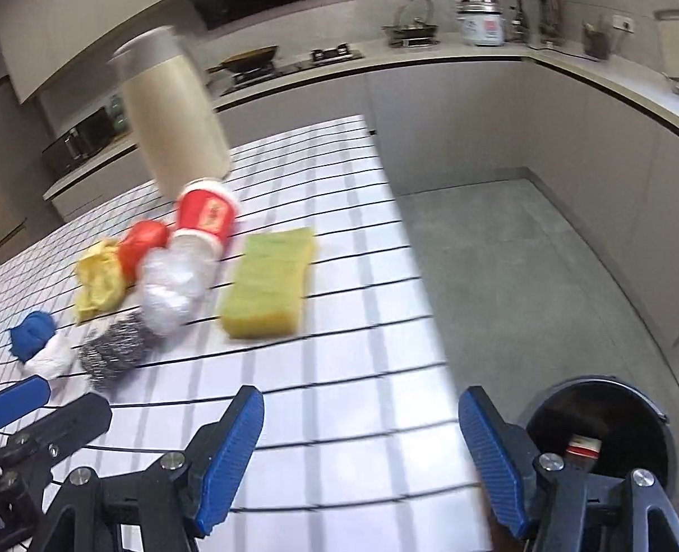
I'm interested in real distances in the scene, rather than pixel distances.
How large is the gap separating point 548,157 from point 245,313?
1.782 meters

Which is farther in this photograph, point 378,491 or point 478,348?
point 478,348

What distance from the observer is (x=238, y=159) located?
0.534 metres

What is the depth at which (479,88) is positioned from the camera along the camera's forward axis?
1.441 meters

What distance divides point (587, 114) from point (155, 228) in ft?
5.017

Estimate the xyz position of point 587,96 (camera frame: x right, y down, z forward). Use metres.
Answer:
(0.983, -0.757, 0.987)

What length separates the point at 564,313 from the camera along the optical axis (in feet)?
3.707

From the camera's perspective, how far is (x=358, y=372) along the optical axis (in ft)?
0.674

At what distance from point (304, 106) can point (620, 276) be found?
161.6cm

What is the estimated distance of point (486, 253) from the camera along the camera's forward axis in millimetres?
1453

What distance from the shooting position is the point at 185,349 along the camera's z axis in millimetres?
253

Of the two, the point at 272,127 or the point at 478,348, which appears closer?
the point at 478,348

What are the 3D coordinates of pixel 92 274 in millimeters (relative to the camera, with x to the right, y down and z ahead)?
(-276, -8, 313)

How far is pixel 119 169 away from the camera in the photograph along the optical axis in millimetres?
1595

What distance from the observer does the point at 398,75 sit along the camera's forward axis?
4.619ft

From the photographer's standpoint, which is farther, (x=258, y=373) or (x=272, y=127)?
(x=272, y=127)

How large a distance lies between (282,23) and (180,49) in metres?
1.718

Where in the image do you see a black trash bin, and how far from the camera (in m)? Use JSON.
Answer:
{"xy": [602, 437], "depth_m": 0.360}
